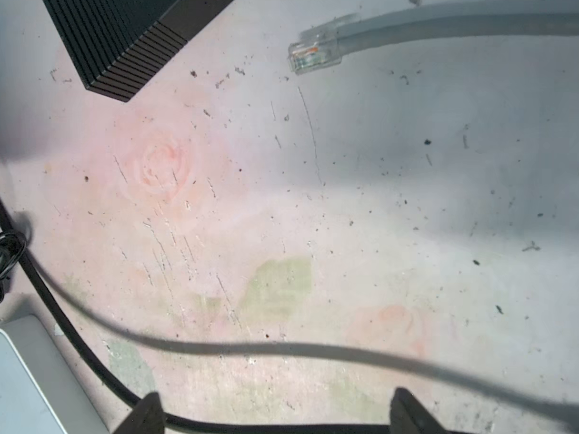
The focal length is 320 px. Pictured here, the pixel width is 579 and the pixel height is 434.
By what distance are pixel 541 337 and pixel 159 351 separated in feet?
0.65

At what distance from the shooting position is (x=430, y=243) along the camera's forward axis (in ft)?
0.48

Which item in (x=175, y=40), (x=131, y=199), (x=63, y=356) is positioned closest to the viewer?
(x=175, y=40)

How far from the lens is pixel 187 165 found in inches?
6.94

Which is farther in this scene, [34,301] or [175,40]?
[34,301]

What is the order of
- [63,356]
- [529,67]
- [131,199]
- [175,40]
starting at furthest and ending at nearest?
1. [63,356]
2. [131,199]
3. [175,40]
4. [529,67]

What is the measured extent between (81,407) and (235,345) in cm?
13.2

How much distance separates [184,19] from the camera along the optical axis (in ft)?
0.49

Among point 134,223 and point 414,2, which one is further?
point 134,223

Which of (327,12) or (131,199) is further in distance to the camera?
(131,199)

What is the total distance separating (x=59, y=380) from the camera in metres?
0.21

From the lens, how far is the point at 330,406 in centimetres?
17.0

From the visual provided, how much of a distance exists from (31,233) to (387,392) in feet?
0.81

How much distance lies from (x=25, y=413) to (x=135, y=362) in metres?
0.09

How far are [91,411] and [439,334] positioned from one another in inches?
9.18

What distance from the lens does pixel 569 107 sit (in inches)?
5.09

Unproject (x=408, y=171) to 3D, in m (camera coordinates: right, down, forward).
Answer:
(0.052, -0.019, 0.147)

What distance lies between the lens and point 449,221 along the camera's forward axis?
14.5 centimetres

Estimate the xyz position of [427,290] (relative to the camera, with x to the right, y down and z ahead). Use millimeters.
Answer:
(63, 31, 150)

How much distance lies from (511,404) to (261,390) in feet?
0.40

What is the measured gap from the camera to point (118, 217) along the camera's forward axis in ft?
0.64

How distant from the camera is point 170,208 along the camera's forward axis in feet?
0.60

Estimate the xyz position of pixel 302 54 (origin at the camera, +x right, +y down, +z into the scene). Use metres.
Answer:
(0.006, -0.071, 0.153)
